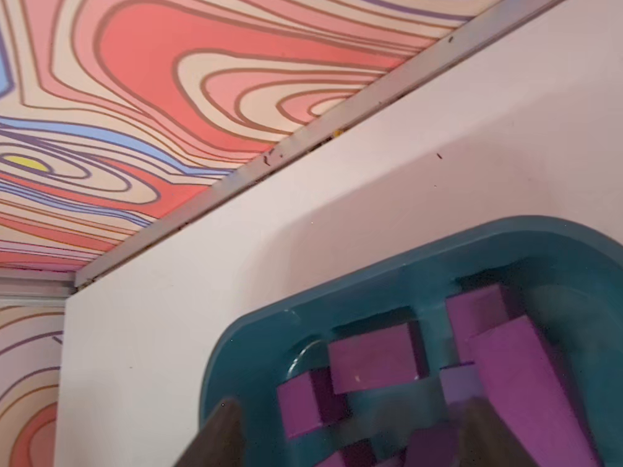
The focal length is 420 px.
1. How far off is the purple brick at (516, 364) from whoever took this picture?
Around 0.173 m.
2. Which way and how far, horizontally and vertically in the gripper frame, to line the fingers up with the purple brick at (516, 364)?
It's 0.068 m right and 0.052 m down.
